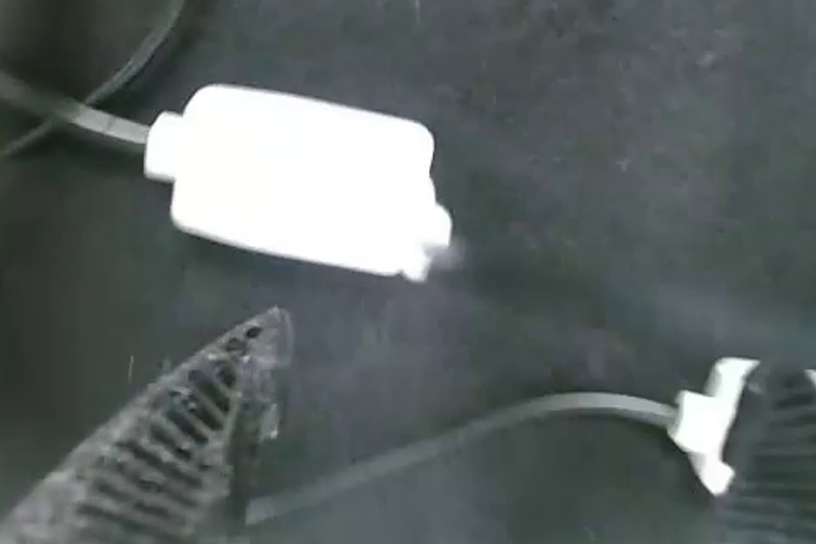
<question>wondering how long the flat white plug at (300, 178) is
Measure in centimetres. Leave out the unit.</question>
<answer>6.3</answer>
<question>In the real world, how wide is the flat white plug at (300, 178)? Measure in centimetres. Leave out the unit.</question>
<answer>3.2</answer>
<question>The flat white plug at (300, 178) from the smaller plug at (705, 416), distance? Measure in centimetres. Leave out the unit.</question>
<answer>10.1</answer>
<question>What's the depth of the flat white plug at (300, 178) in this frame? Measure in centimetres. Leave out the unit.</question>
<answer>15.2</answer>
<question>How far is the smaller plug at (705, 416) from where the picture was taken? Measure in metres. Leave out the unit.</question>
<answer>0.168</answer>
